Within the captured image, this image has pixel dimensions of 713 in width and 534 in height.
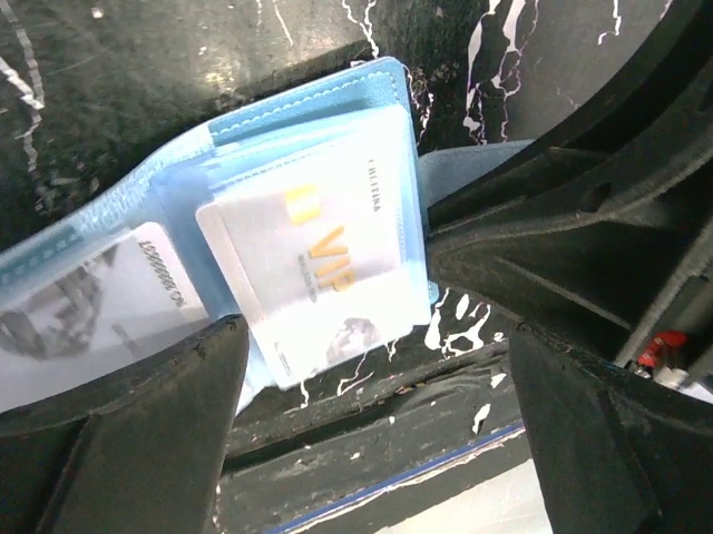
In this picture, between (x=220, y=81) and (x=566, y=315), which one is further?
(x=566, y=315)

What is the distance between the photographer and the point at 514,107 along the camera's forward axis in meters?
0.180

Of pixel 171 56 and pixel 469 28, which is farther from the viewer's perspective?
pixel 469 28

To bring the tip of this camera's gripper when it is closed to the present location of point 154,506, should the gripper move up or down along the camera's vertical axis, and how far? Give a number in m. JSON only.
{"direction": "down", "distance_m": 0.027}

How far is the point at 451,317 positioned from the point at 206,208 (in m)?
0.144

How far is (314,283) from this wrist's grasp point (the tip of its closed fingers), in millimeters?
25

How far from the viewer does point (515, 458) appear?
361 mm

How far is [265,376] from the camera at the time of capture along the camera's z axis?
0.176 metres

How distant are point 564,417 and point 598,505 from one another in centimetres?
2.1

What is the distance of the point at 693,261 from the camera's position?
0.355ft

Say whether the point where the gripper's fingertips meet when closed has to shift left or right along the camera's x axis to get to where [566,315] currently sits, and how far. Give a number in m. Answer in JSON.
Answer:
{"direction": "right", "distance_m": 0.062}

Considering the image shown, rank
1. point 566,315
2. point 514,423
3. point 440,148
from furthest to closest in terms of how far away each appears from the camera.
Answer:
point 514,423
point 440,148
point 566,315

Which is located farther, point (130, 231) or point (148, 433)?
point (130, 231)

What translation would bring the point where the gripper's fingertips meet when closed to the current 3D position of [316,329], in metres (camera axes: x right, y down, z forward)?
(-0.020, 0.003, 0.020)

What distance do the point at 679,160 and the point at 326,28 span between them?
0.097 meters

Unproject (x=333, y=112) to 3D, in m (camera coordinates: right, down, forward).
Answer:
(-0.006, -0.043, 0.136)

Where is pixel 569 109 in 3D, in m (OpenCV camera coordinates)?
(0.088, -0.065, 0.192)

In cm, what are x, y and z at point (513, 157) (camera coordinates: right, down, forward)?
(5.2, -3.6, 15.7)

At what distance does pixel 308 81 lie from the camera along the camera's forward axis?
0.143 metres

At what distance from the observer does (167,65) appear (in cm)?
12.7

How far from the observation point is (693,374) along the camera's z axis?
0.130 m

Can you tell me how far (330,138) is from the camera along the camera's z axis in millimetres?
128

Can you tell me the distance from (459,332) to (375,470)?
0.357ft

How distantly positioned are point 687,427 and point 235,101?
12.9 centimetres

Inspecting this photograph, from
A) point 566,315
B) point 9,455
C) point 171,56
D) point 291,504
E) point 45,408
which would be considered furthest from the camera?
point 291,504

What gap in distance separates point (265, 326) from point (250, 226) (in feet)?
0.131

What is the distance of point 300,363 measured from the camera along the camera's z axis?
0.577 ft
